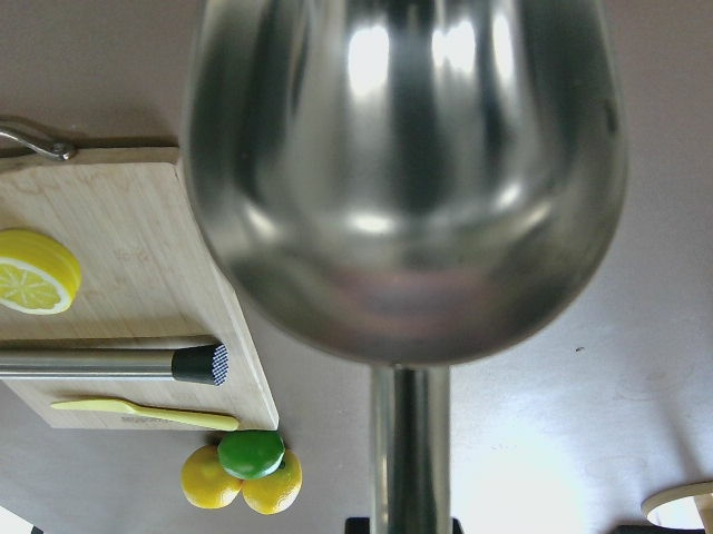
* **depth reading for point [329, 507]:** 727 mm
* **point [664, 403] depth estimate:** 484 mm
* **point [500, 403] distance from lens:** 493 mm
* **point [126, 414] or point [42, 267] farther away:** Point [126, 414]
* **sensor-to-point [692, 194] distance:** 304 mm
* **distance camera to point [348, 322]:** 167 mm
